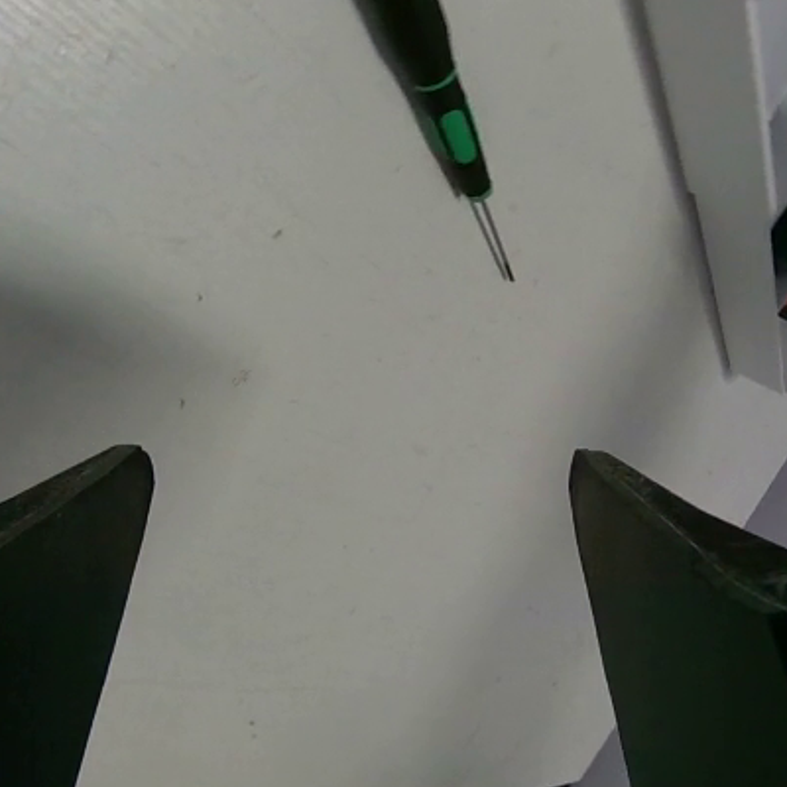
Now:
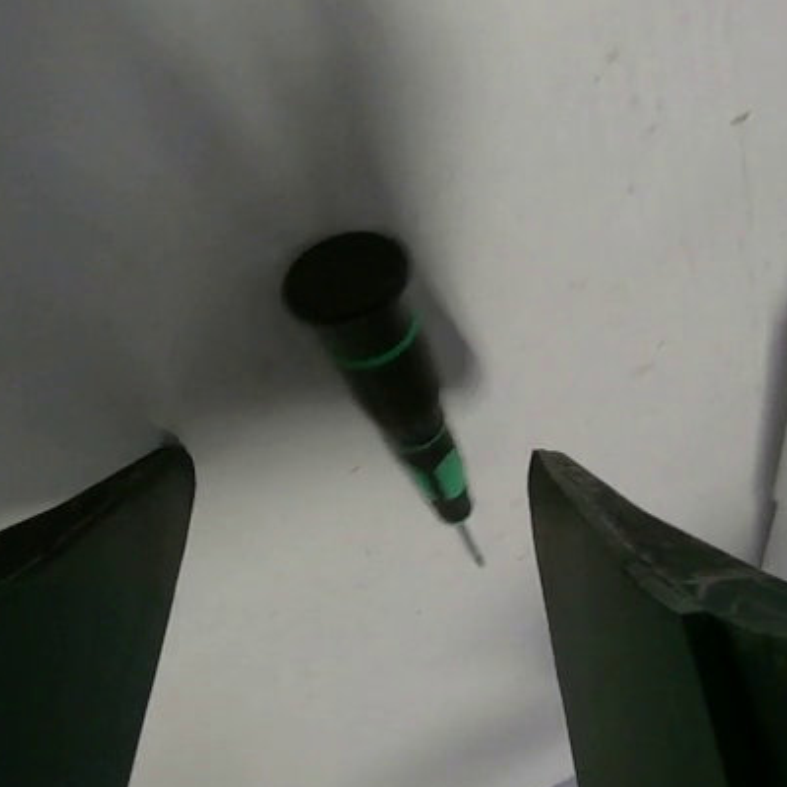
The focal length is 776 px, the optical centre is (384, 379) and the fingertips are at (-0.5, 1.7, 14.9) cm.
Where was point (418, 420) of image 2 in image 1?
[426, 58]
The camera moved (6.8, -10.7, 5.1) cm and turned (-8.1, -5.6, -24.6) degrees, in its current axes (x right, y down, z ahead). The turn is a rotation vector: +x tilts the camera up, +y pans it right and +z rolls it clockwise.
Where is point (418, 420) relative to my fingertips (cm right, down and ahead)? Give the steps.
Same point in image 1: (426, 58)
Lens distortion: small
Without the rotation = (426, 58) rotated by (8.1, 5.6, 24.6) degrees = (673, -15)
Disparity in y = -15 - 420 = -435 px
Pixels from centre = -15 - 379 = -394 px
Depth = (focal length * move down - pixels from centre * move ahead) / disparity = (776 * (-10.7) - (-394) * 5.1) / (-435) = (-8303.2 - (-2009.4)) / (-435) = -6293.8 / (-435) = 14.5 cm
Right of the camera = (x - centre x) * depth / focal length = (418 - 384) * 14.5 / 776 = 0.6 cm
Down from the camera = (y - centre y) * depth / focal length = (420 - 379) * 14.5 / 776 = 0.8 cm
Offset = (right, down, depth) - fingertips = (0.6, 0.8, 14.5) - (-0.5, 1.7, 14.9) = (1.1, -0.9, -0.4) cm
Between the fingers? yes
